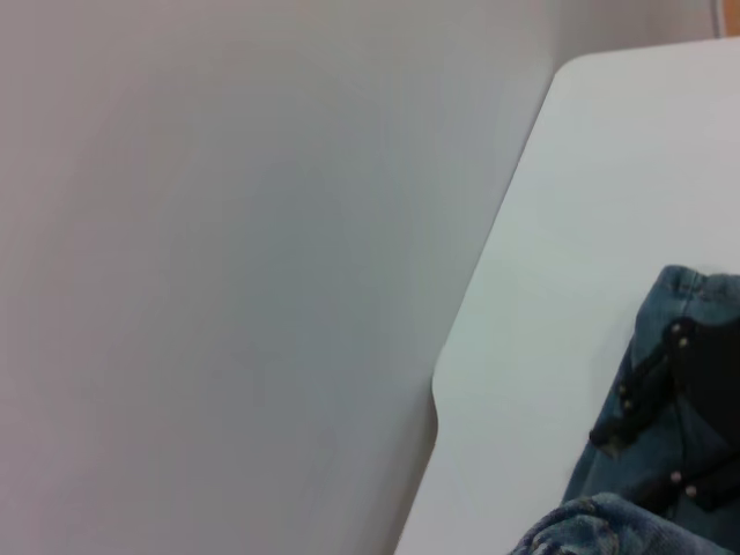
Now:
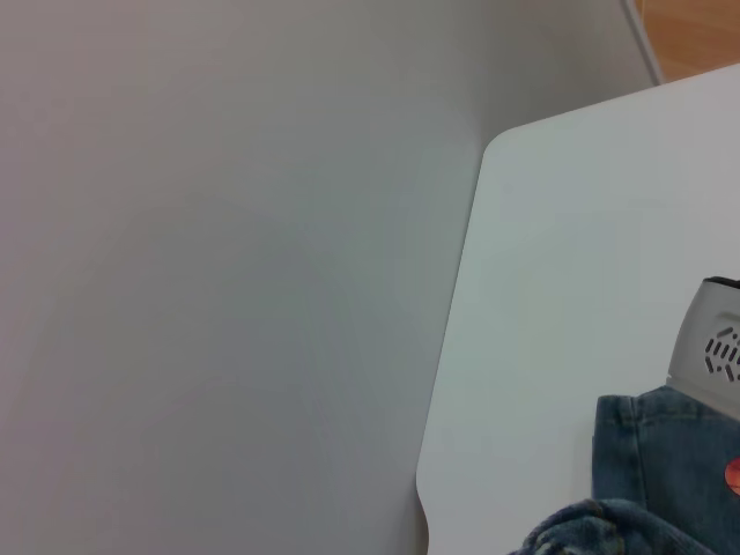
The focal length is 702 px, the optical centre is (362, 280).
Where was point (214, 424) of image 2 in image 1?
[261, 266]
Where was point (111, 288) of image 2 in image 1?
[189, 94]
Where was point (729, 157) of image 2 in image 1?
out of view
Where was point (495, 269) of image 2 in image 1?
[548, 191]
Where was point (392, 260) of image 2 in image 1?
[451, 157]
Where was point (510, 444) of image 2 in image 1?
[536, 359]
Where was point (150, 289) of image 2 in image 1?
[226, 108]
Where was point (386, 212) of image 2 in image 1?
[455, 105]
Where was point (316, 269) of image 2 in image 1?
[380, 142]
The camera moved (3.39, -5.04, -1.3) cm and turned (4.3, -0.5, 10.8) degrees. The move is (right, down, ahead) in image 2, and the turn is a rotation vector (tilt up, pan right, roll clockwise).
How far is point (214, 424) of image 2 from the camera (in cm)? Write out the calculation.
In image 1: (261, 266)
Lens distortion: small
Corrected for the turn = (261, 266) rotated by (-4.3, 0.5, -10.8) degrees = (271, 337)
Shift in y = 337 - 424 = -87 px
Pixels from centre = 337 - 280 = 57 px
Depth = (focal length * move down - pixels from centre * move ahead) / shift = (702 * (-5.04) - 57 * (-1.3)) / (-87) = (-3538.08 - (-74.1)) / (-87) = -3463.98 / (-87) = 39.8 cm
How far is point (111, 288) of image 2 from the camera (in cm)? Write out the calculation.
In image 1: (189, 94)
Lens distortion: small
Corrected for the turn = (189, 94) rotated by (-4.3, 0.5, -10.8) degrees = (172, 184)
Shift in y = 184 - 288 = -104 px
Pixels from centre = 184 - 280 = -96 px
Depth = (focal length * move down - pixels from centre * move ahead) / shift = (702 * (-5.04) - (-96) * (-1.3)) / (-104) = (-3538.08 - 124.8) / (-104) = -3662.88 / (-104) = 35.2 cm
